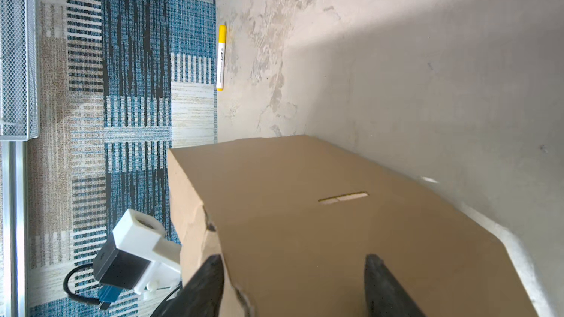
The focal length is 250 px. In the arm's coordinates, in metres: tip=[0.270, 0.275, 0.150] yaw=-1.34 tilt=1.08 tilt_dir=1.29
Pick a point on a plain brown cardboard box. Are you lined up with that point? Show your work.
Plain brown cardboard box: at (305, 296)
Going straight down, the gripper lands at: (318, 263)
Gap right in the picture ≈ 0.005 m (measured in the arm's xy plane; from this camera angle, the point appears left of the landing spot)
Gap up in the picture ≈ -0.006 m
Picture right, in the arm's axes = (cos(yaw), sin(yaw)) = (cos(-1.34), sin(-1.34)) = (0.229, -0.973)
Picture up, in the arm's axes = (-sin(yaw), cos(yaw)) = (0.973, 0.229)
Move = gap right × picture right + gap up × picture up = 0.005 × (0.229, -0.973) + (-0.006) × (0.973, 0.229) = (-0.005, -0.006) m
Goal = tip + move = (0.270, 0.275) + (-0.005, -0.006) = (0.265, 0.269) m
Length of the move = √((-0.005)² + (-0.006)²) = 0.008 m
Lined up (within 0.02 m)? 0.008 < 0.02, so yes
